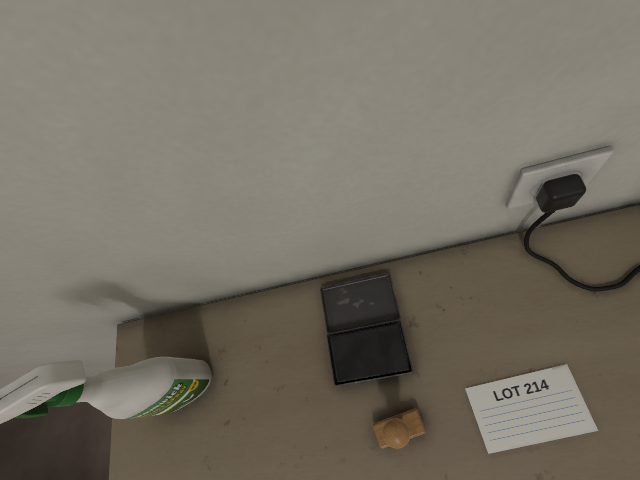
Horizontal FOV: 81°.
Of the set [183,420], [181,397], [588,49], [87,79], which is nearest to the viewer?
[87,79]

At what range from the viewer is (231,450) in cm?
53.9

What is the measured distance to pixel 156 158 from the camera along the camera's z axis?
0.906ft

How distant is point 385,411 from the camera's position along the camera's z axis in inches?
19.87

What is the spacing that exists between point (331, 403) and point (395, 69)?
1.463ft

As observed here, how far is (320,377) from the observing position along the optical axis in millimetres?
542

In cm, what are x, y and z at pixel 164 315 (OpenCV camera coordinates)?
(-26.7, 13.0, 64.3)

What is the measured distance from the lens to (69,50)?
0.621 feet

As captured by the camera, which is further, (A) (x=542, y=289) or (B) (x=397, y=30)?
(A) (x=542, y=289)

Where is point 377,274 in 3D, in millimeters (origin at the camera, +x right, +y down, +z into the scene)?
(86, 52, 563)

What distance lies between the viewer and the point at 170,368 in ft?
1.618

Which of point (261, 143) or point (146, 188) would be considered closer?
point (261, 143)

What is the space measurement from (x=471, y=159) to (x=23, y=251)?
446mm

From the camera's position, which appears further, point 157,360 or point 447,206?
point 157,360

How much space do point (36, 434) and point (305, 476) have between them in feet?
5.026

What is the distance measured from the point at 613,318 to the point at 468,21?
1.472ft

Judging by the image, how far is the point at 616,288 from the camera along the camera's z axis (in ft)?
1.574

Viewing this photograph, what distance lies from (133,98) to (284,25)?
0.329 feet

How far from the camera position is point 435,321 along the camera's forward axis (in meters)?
0.527

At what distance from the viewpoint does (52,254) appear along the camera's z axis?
1.282ft

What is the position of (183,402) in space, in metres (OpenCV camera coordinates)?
(-0.201, 0.239, 0.552)

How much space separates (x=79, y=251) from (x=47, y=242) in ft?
0.107

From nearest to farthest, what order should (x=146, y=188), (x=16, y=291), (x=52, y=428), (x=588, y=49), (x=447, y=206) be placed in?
(x=588, y=49) < (x=146, y=188) < (x=447, y=206) < (x=16, y=291) < (x=52, y=428)
